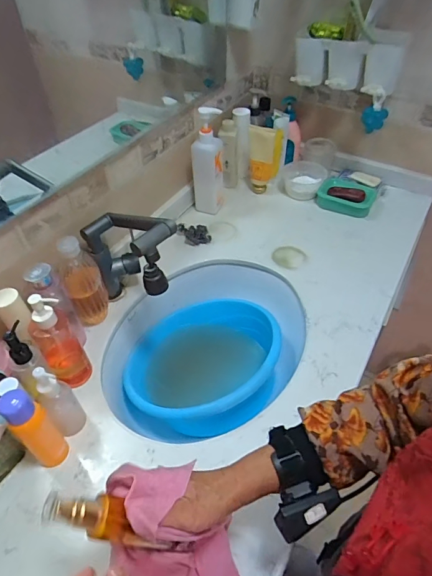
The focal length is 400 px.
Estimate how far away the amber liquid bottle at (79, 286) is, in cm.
73.5
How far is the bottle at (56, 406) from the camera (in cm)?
58.4
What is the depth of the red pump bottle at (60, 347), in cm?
63.1
